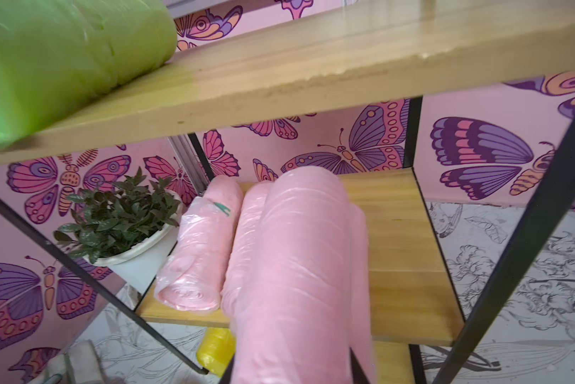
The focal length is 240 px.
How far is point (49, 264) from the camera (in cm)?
45.6
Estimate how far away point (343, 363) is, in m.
0.068
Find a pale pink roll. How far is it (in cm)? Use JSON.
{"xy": [237, 274], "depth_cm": 18.7}
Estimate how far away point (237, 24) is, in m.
0.455
